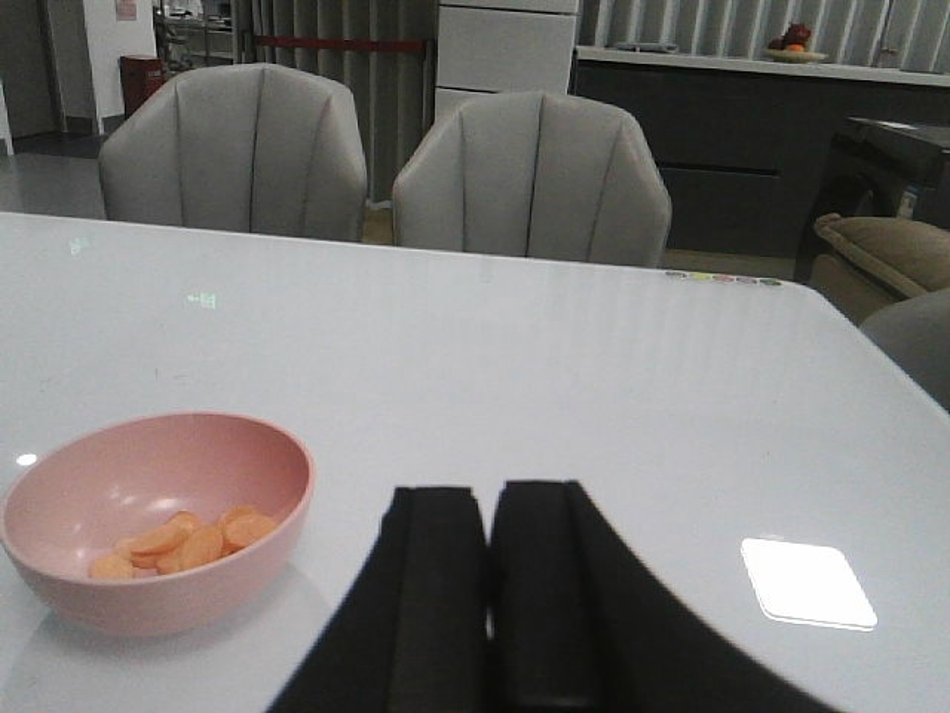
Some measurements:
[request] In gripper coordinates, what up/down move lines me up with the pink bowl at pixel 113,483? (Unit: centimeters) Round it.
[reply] 13 cm down
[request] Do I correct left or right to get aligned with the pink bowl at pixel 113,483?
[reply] Left
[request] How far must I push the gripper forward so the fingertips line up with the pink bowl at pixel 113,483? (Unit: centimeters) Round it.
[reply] 23 cm
